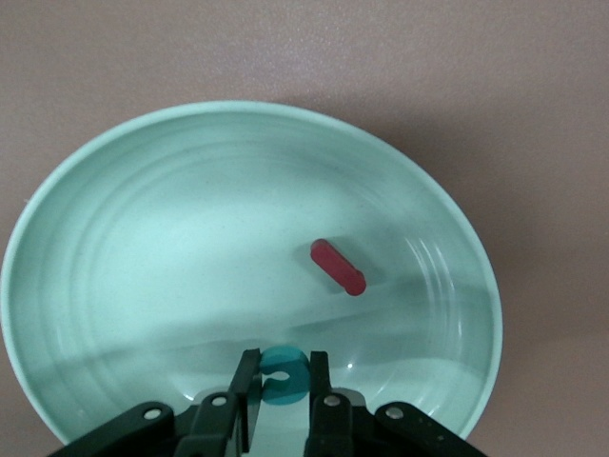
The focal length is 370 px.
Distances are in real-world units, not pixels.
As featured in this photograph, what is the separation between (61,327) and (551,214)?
0.691 feet

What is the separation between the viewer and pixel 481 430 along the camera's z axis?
0.190 meters

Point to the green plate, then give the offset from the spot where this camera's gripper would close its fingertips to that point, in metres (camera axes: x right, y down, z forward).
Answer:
(114,190), offset (-0.062, -0.078, -0.026)

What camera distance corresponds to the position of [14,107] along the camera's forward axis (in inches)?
5.54

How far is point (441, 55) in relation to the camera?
0.133 m

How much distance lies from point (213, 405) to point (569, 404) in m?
0.178

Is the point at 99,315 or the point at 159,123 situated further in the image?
the point at 99,315

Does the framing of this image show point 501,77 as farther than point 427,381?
No

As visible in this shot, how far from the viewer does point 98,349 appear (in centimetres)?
16.4

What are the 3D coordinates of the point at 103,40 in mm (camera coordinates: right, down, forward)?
(-74, -70, 133)

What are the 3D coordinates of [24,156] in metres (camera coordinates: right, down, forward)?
(-0.114, -0.031, 0.147)

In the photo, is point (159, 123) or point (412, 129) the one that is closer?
point (159, 123)

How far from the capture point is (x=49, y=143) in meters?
0.145

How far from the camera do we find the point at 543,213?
0.152 m

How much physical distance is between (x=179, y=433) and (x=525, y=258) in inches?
5.89

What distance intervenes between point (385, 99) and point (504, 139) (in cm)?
4.9

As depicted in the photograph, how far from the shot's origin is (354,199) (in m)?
0.139

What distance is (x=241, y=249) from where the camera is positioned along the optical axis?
15.1 centimetres
